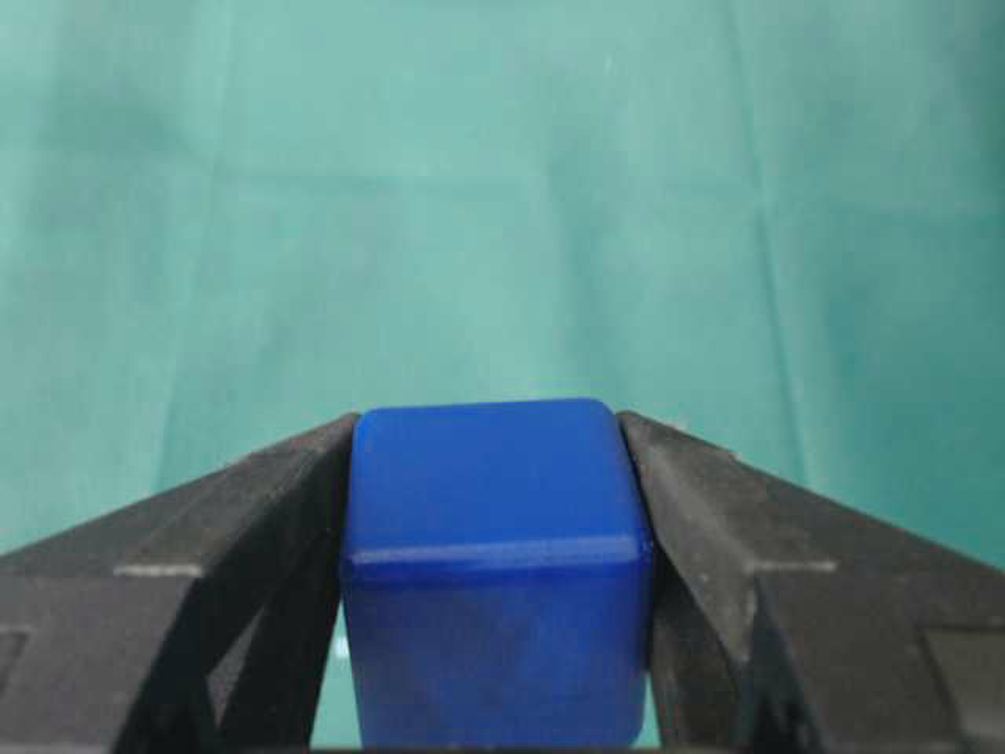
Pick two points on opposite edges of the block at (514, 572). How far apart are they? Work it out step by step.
Real size ~ 3.7 cm
Endpoints: (343, 572), (652, 572)
Size in the image = 652 - 343 = 309 px
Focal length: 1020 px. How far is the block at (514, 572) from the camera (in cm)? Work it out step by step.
Depth = focal length * real size / size in the image = 1020 * 3.7 / 309 = 12.2 cm
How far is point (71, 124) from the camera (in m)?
0.424
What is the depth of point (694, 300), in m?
0.431
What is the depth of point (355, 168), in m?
0.435
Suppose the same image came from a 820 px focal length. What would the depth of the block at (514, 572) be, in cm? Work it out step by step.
Depth = focal length * real size / size in the image = 820 * 3.7 / 309 = 9.8 cm
